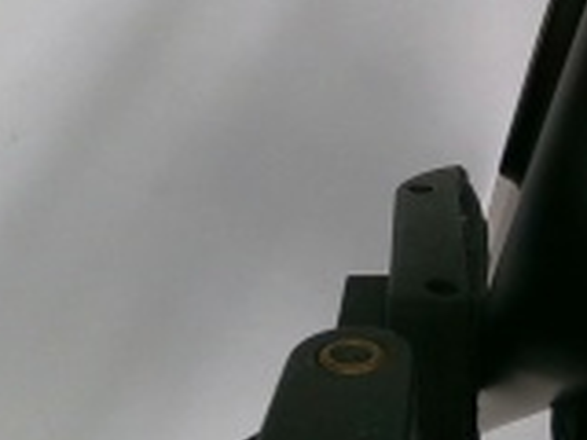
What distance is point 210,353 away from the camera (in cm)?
22.4

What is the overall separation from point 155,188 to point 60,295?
0.037m

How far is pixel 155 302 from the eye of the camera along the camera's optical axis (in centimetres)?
22.5

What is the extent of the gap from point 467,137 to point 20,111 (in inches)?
4.90

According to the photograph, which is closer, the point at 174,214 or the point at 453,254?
the point at 453,254

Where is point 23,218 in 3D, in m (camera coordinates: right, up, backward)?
(-0.068, 0.000, -0.224)

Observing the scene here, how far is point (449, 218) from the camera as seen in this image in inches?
4.13

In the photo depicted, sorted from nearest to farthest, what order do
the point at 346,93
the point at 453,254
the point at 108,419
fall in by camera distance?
1. the point at 453,254
2. the point at 108,419
3. the point at 346,93

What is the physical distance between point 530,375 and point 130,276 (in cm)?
16.3

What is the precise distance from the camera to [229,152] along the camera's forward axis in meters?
0.233

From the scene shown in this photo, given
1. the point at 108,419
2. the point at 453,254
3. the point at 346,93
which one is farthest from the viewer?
the point at 346,93

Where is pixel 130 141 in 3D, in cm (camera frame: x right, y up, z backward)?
(-4.3, 2.1, -23.0)

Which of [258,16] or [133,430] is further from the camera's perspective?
[258,16]

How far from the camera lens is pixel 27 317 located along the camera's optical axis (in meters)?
0.221

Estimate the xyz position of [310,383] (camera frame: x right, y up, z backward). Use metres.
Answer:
(0.002, -0.015, -0.074)

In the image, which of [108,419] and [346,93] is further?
[346,93]

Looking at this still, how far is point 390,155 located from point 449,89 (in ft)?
0.094

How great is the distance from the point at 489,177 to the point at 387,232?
3.7cm

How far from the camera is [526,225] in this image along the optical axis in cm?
7.0

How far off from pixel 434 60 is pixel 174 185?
3.40 inches

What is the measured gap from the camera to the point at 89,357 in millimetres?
221

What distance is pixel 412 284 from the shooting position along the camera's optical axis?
0.291ft

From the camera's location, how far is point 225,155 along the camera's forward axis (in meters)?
0.232
